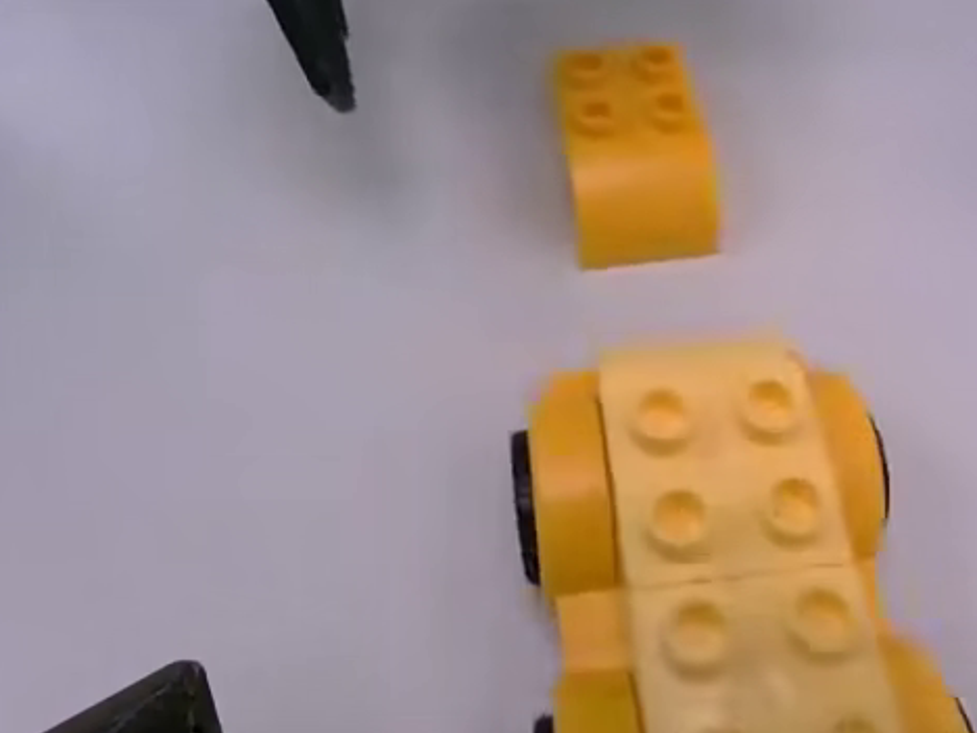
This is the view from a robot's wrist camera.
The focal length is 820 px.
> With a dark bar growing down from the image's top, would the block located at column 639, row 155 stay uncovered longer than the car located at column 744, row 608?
no
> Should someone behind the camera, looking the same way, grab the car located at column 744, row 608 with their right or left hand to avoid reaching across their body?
right
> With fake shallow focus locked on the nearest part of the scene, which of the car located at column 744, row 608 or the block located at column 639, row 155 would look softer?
the block
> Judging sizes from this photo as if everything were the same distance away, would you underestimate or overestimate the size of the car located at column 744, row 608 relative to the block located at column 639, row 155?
overestimate
